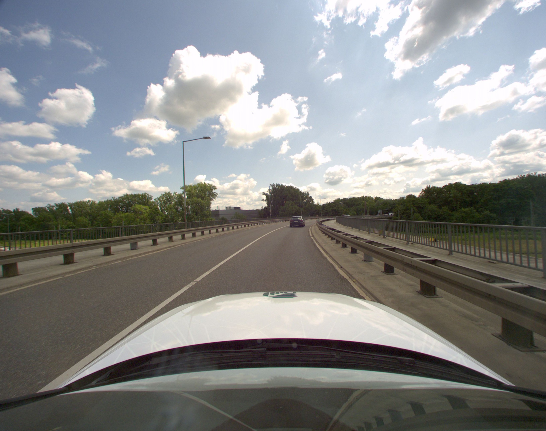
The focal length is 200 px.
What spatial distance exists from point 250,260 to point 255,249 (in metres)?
2.35

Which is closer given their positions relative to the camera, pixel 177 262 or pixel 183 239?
pixel 177 262

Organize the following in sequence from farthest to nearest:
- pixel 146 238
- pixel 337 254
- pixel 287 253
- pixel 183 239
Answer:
pixel 183 239
pixel 146 238
pixel 287 253
pixel 337 254

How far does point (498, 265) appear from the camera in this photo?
4971 mm

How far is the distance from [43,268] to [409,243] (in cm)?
1287

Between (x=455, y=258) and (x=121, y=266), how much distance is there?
999 cm

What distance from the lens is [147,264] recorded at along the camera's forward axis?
661 centimetres

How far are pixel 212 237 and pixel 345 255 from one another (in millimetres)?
10028

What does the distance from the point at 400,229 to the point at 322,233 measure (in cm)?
635

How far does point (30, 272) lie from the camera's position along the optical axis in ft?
17.4

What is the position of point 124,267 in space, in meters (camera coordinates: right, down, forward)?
(-4.71, 1.62, 6.31)

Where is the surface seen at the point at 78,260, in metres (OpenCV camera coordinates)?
(-6.67, 1.53, 6.88)

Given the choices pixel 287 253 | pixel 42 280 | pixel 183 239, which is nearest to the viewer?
pixel 42 280

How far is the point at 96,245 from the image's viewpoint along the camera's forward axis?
7.04 m

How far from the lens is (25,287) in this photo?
4.49 metres

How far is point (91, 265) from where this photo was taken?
20.6ft

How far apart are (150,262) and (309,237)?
9.55 metres

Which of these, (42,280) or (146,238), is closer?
(42,280)

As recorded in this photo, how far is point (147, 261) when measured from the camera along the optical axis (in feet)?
23.2

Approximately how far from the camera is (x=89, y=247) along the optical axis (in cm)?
675

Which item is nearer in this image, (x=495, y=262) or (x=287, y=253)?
(x=495, y=262)

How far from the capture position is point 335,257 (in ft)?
23.2

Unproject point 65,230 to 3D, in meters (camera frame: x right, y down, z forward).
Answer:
(-9.07, 0.67, 8.78)
